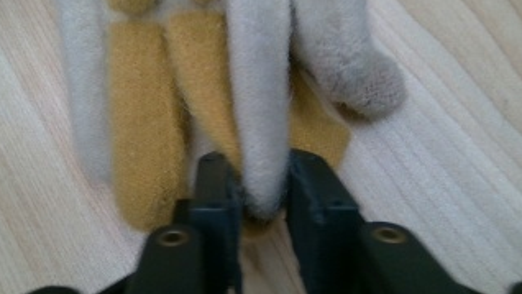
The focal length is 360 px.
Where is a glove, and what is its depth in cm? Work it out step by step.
Location: (176, 68)
Opposite edges: (70, 96), (399, 72)
Apparent size = √((399 − 70)² + (96 − 72)²) = 330 px
True size ≈ 11.0 cm
Distance from the camera = focal length × true size ÷ apparent size = 360 × 11.0 ÷ 330 = 12.0 cm
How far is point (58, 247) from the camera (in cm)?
12.3
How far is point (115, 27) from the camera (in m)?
0.12
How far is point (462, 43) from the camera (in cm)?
12.6
